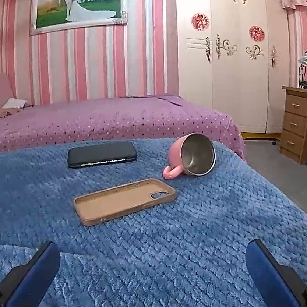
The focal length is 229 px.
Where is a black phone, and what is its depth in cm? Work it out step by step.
Pixel: (102, 158)
Edge pixels: (67, 158), (135, 150)
Span in pixels = sqrt((135 - 67)^2 + (158 - 150)^2) = 68 px
Real span ≈ 15.6 cm
Distance from the camera = focal length * real span / span in pixels = 229 * 15.6 / 68 = 52.5 cm
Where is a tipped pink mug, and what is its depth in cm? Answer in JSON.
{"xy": [192, 160], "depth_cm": 45.4}
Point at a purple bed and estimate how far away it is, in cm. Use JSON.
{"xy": [85, 125], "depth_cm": 109.6}
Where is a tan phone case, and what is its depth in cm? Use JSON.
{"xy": [124, 200], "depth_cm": 34.1}
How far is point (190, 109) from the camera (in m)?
1.370
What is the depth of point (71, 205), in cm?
33.4
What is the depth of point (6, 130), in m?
1.103
